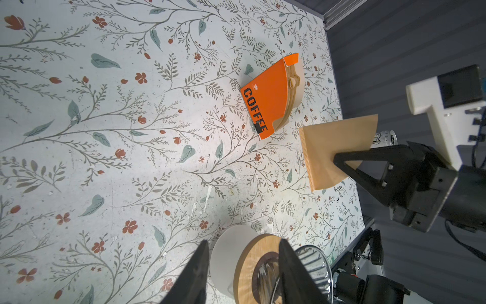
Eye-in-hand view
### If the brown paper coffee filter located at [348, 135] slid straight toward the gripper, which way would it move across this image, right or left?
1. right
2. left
2.

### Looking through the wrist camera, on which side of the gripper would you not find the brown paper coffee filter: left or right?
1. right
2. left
2.

